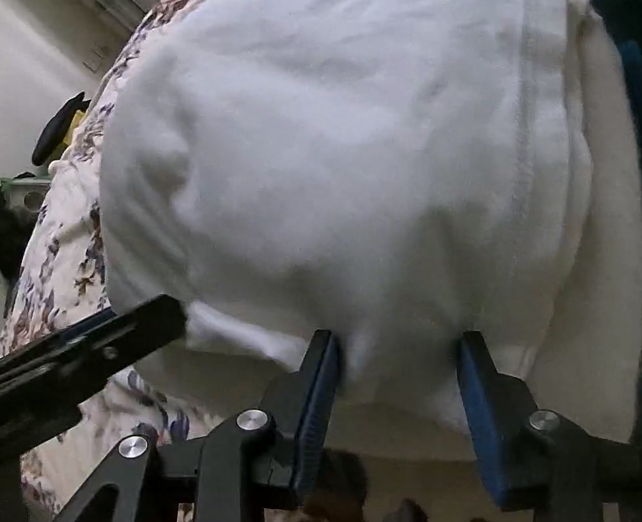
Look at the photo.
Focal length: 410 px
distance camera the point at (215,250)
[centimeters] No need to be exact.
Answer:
16 cm.
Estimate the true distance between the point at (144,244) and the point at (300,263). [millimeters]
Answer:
104 mm.
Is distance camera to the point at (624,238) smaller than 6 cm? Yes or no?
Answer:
No.
